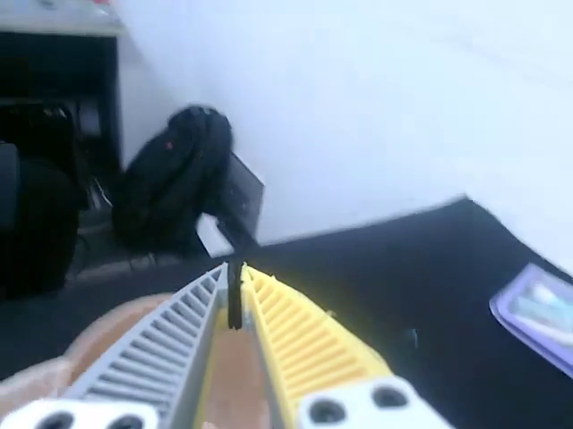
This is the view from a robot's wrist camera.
Q: Identify the one closer to the camera: point <175, 15> or point <331, 25>.
A: Point <331, 25>
Q: How far back from the lens is point <473, 39>?
A: 19.9 inches
Q: Find the depth of point <532, 206>.
A: 19.6 inches
Q: Determine the distance from point <493, 286> to point <175, 15>.
A: 40.3 inches
Q: What distance is point <485, 157> from the camera at?
A: 21.1 inches
Q: Checking: how far is point <331, 25> from point <485, 157>?
A: 13.4 inches
Q: Point <493, 286> closer than point <163, 358>?
A: No
